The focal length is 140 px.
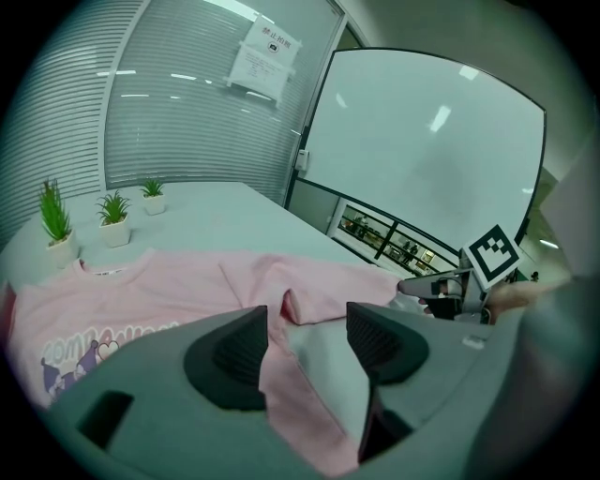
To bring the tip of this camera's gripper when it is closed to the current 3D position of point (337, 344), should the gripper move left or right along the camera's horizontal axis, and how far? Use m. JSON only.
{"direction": "right", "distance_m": 0.032}

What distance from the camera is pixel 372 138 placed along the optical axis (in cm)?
54.6

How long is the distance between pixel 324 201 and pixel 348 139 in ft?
3.24

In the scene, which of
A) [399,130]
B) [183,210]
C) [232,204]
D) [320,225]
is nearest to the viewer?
[183,210]

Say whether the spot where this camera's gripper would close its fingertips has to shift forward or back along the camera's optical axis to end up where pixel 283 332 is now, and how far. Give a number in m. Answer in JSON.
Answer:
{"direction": "forward", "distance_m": 0.026}

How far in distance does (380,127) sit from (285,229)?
64.6 centimetres

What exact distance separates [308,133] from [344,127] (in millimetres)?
220

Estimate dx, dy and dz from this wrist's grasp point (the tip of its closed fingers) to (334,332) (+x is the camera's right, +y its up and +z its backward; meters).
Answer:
(0.030, -0.066, -0.047)

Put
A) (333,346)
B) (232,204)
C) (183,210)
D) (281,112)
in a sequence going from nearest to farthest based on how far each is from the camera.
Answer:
(333,346) < (183,210) < (232,204) < (281,112)

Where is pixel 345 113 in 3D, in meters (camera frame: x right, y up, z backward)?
(0.211, 0.637, -0.576)

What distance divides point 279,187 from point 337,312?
0.99 meters

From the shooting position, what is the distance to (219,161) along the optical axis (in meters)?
0.63

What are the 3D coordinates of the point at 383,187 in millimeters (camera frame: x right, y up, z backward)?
(366, 233, -582)

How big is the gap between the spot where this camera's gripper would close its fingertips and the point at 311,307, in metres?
0.08

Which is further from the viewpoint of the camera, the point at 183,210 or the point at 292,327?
the point at 183,210

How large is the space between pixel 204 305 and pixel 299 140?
1.07 meters

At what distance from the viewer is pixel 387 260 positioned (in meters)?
1.86

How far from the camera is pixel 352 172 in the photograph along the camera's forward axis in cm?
64.8

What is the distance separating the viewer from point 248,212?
1.287ft

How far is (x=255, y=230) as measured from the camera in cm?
31.8

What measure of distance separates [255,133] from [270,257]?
796 millimetres

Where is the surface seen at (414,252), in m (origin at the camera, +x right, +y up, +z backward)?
(1.532, -0.211, -1.670)

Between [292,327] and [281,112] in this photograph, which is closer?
[292,327]

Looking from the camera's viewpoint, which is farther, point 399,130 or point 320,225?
point 320,225

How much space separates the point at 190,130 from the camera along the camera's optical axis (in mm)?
449

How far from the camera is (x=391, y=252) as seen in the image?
1.86 metres

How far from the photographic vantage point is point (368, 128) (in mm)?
540
